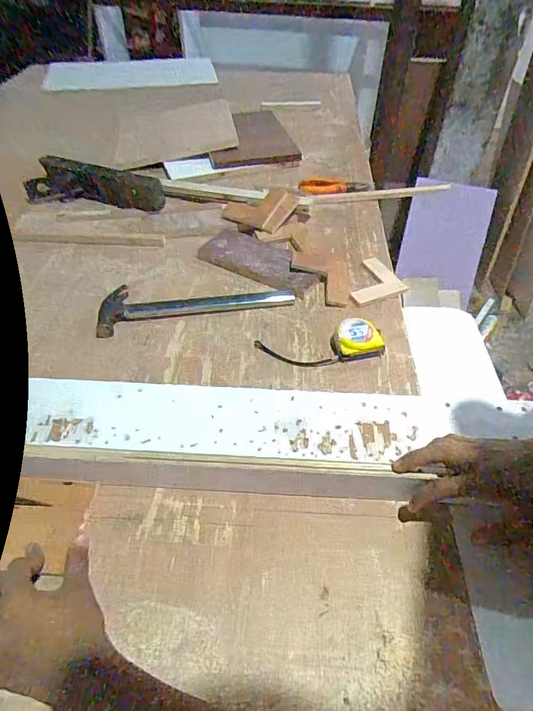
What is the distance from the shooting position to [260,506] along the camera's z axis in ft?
1.64

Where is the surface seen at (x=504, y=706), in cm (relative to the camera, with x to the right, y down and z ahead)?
(20.8, 30.7, 37.9)

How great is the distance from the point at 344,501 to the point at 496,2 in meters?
1.70

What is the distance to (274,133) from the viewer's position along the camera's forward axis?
1202 mm

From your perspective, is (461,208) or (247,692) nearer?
(247,692)

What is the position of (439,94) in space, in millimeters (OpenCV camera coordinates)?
(660, -995, 1657)

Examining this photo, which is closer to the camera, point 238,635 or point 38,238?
point 238,635

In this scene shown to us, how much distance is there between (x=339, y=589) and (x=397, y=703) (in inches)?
3.93

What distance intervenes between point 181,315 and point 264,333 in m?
0.14

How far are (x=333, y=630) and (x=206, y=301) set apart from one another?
19.79 inches

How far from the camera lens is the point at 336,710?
1.231 ft

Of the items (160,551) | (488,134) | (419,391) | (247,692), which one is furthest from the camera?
(488,134)

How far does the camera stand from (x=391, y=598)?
1.425 ft

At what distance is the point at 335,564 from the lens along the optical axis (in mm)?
460

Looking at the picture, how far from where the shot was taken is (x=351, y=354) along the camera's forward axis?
2.116 ft

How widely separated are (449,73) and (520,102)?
28.6cm

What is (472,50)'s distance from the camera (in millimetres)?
1516

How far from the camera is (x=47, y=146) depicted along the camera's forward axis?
1422 millimetres

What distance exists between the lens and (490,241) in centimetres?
188.2

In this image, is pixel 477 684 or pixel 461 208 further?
pixel 461 208

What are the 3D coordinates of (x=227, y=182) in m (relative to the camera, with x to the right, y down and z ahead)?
(-0.091, -0.405, 1.017)

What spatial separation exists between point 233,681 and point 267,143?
3.947 feet

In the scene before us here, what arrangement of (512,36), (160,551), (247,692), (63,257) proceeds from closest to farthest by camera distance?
(247,692)
(160,551)
(63,257)
(512,36)
